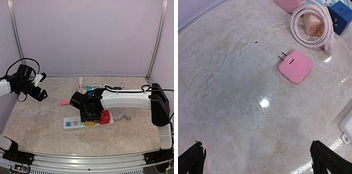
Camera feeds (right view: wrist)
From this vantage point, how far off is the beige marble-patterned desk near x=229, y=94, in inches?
10.8

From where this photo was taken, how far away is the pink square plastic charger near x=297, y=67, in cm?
25.8

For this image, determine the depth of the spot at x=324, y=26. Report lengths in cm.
22.9

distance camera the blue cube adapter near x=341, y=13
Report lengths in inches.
9.2

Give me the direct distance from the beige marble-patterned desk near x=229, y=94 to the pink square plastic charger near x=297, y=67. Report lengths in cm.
15.5

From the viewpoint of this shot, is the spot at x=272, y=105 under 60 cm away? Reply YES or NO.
YES

